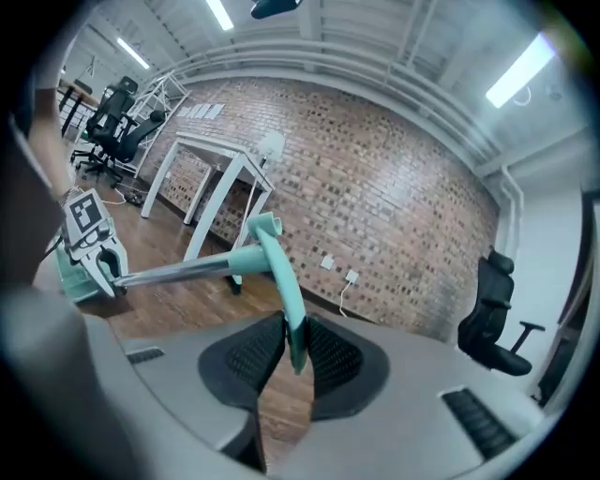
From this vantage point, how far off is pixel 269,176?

49.3 inches from the camera.

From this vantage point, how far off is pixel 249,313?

25.2 inches from the camera.

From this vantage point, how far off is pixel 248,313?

25.1 inches from the camera.

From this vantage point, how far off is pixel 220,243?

49.5 inches from the camera.

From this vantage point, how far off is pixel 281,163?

49.1 inches from the camera.

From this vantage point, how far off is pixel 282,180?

48.8 inches from the camera.

